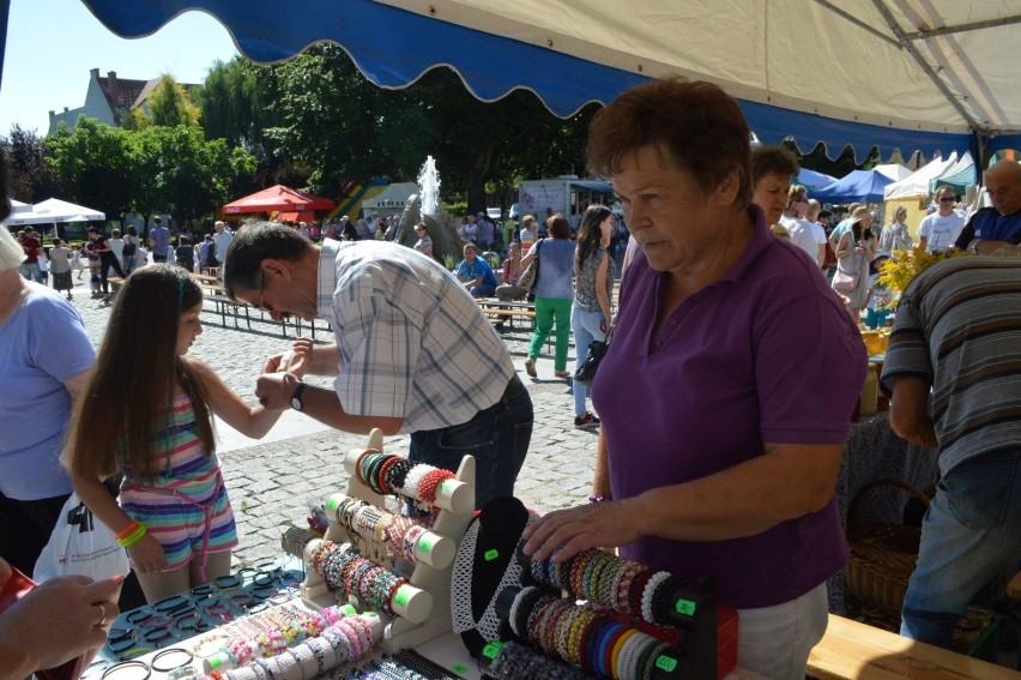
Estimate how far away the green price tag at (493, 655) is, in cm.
129.7
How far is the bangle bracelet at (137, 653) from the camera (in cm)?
170.6
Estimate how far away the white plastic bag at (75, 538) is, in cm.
218.4
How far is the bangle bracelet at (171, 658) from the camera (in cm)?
154.5
